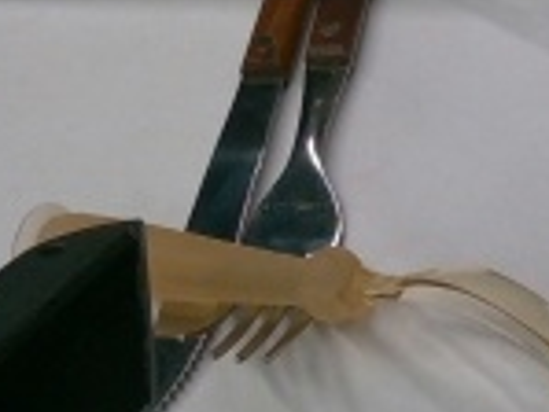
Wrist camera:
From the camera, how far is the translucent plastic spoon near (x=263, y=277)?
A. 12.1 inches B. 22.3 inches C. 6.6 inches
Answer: C
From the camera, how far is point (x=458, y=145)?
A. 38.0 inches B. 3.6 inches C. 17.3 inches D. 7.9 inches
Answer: D
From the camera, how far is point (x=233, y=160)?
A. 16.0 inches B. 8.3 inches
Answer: B
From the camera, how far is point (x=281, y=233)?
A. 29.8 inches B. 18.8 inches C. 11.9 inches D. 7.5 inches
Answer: D
